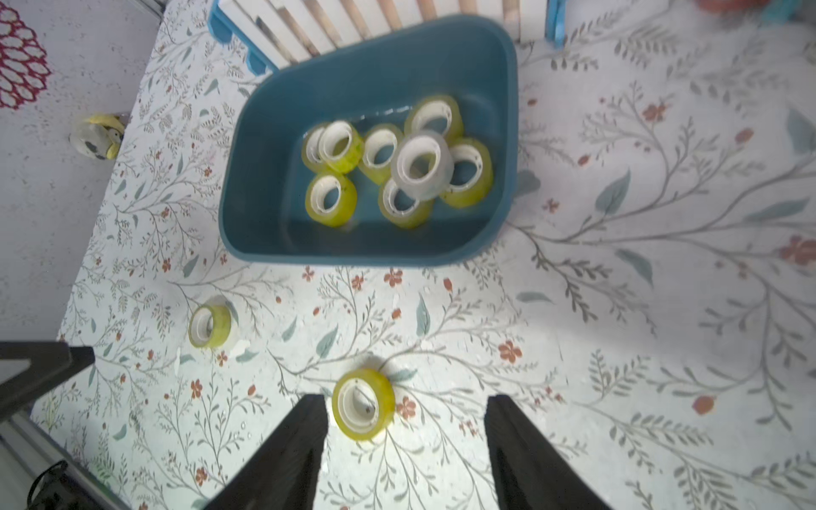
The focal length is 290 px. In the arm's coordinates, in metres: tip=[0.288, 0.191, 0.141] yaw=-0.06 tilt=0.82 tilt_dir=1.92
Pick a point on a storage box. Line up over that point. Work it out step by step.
Storage box: pixel (247, 212)
Going straight down, the gripper lands at: (473, 372)
Offset right in the image ~ -0.196 m
Offset up in the image ~ 0.128 m
Image right, in the arm's axes = (cos(yaw), sin(yaw)) = (cos(-0.06), sin(-0.06)) = (0.998, -0.060)
Image up, in the arm's axes = (-sin(yaw), cos(yaw)) = (0.060, 0.998)
Move = offset right * image right + offset up * image up = -0.196 * (0.998, -0.060) + 0.128 * (0.060, 0.998) = (-0.188, 0.140) m
Goal = tip + move = (0.288, 0.191) + (-0.188, 0.140) = (0.100, 0.331) m
Length of the move = sqrt((-0.188)**2 + 0.140**2) = 0.234 m
Already lined up (within 0.02 m)? 0.234 >= 0.02, so no
